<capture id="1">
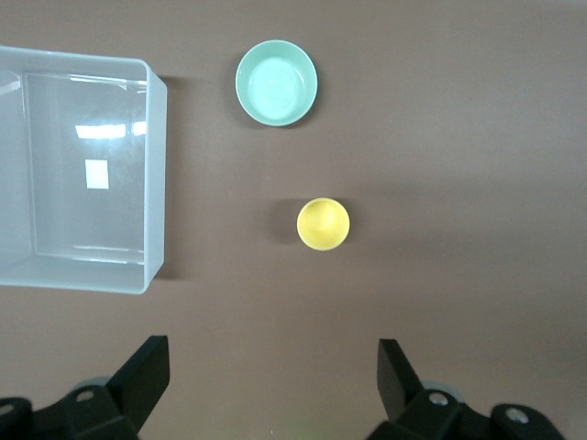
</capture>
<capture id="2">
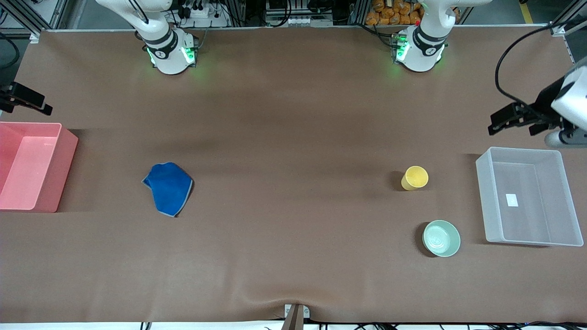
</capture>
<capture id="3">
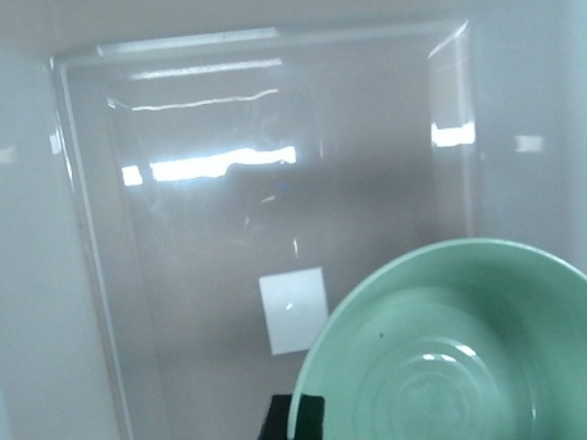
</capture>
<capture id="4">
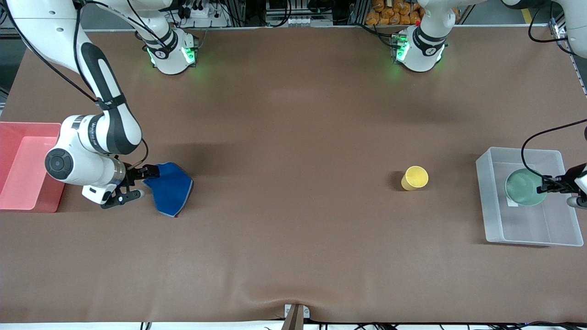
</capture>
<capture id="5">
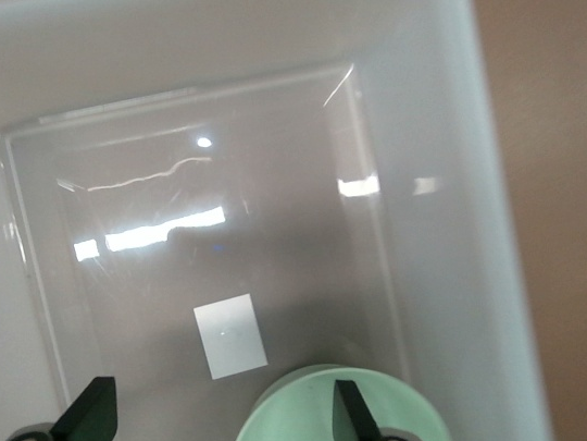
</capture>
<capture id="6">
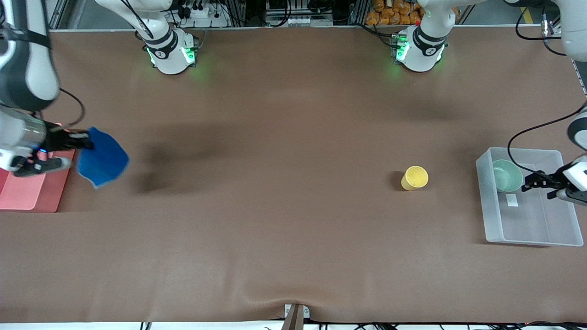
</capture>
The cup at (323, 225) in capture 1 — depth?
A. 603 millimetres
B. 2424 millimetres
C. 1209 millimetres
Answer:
A
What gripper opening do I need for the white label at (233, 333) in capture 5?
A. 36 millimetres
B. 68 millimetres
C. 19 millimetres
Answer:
A
